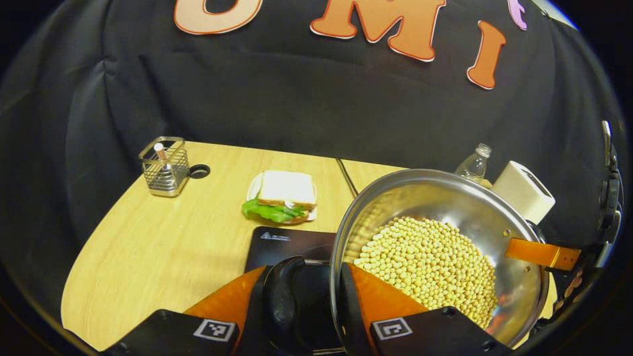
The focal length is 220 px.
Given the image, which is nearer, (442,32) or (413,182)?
(413,182)

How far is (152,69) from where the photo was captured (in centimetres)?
44.1

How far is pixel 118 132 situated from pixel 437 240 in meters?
0.965

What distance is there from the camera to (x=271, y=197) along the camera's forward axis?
39.9 centimetres

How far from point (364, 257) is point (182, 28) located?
28.08 inches

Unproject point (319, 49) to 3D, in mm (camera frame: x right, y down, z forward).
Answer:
(13, -370, 461)

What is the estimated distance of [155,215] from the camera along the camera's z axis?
1.151ft

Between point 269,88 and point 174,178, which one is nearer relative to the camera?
point 174,178

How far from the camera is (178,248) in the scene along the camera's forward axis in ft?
1.014

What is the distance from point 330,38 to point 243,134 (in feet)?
1.305

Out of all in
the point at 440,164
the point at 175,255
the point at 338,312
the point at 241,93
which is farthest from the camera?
the point at 440,164

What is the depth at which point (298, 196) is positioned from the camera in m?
0.417

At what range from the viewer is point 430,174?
203 mm

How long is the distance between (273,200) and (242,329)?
33.8 cm

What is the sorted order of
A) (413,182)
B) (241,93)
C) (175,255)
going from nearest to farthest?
1. (413,182)
2. (175,255)
3. (241,93)

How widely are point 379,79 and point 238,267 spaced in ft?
1.982

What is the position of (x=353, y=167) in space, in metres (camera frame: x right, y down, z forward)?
(0.115, -0.035, 0.661)

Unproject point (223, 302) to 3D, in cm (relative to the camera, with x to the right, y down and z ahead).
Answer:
(-4.5, 7.2, 8.4)

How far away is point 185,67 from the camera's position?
1.498 feet

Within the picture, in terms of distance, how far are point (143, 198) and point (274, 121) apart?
1.392 ft

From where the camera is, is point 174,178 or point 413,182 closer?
point 413,182

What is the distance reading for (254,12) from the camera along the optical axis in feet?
1.230

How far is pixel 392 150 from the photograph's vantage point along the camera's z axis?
68.5cm
